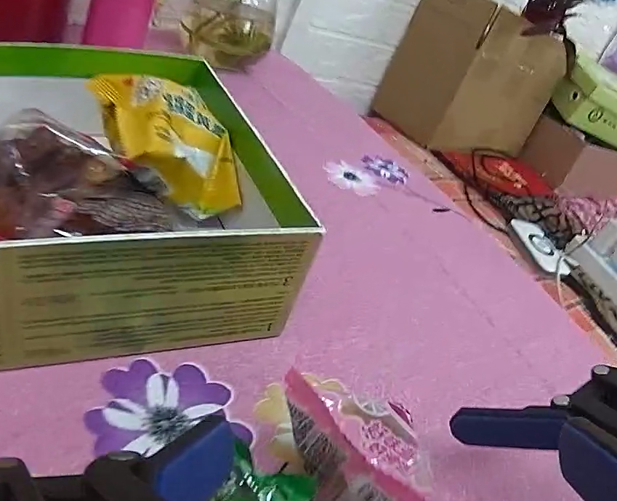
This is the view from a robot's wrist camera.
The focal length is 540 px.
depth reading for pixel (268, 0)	21.7 inches
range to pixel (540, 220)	29.5 inches
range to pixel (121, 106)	10.6 inches
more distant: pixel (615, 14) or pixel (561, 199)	pixel (615, 14)
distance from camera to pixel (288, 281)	9.9 inches
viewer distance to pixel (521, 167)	35.3 inches
